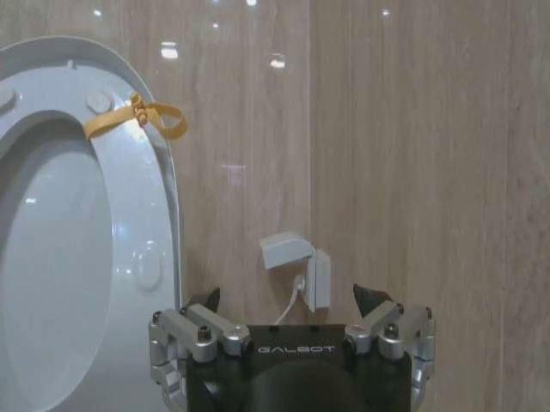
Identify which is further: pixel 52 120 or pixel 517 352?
pixel 52 120

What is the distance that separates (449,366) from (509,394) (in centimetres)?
6.4

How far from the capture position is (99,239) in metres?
0.42

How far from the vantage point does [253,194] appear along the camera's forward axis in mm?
714

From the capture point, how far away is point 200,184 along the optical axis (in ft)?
2.28

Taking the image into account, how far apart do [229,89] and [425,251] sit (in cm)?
55.8

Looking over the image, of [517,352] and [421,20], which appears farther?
[421,20]

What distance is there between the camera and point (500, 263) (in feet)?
0.79

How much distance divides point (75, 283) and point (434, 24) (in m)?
0.55

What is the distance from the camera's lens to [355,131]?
0.53m

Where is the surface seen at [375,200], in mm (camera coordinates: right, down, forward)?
(160, -14, 451)

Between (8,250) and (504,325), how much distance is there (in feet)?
1.98

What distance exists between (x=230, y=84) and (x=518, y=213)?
635mm

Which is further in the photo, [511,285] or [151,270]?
[151,270]

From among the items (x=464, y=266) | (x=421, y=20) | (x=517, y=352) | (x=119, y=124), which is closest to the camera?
(x=517, y=352)

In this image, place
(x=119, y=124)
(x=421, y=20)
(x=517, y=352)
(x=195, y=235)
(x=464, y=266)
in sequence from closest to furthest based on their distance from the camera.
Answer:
(x=517, y=352), (x=464, y=266), (x=421, y=20), (x=119, y=124), (x=195, y=235)

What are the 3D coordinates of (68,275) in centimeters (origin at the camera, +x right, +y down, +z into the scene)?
(-30.9, 7.1, 40.6)

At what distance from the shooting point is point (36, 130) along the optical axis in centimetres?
40.3

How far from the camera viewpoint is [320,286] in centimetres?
62.6

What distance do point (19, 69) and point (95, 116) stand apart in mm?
147

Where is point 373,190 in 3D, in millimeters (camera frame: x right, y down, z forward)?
(158, -27, 457)

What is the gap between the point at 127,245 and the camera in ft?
1.19

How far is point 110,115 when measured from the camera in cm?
39.7
